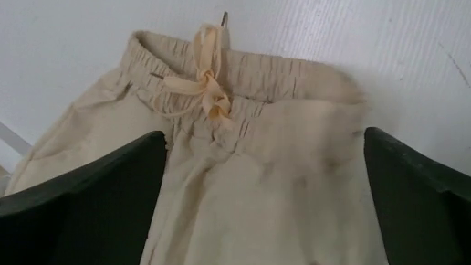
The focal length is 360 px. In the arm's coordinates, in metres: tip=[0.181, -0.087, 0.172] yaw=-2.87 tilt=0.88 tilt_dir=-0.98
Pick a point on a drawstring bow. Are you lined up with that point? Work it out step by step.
Drawstring bow: at (205, 88)
Spot straight below the gripper: (332, 107)
Offset right in the image ≈ -0.105 m
Offset up in the image ≈ 0.014 m
Image right, in the arm's axes = (cos(yaw), sin(yaw)) = (cos(-2.87), sin(-2.87)) = (-0.963, -0.268)
Image up, in the arm's axes = (-sin(yaw), cos(yaw)) = (0.268, -0.963)
Move = offset right × image right + offset up × image up = -0.105 × (-0.963, -0.268) + 0.014 × (0.268, -0.963) = (0.105, 0.015) m
Goal = tip + move = (0.181, -0.087) + (0.105, 0.015) = (0.286, -0.072) m
Length of the move = √(0.105² + 0.015²) = 0.106 m
Lined up (within 0.02 m)? 0.106 ≥ 0.02, so no
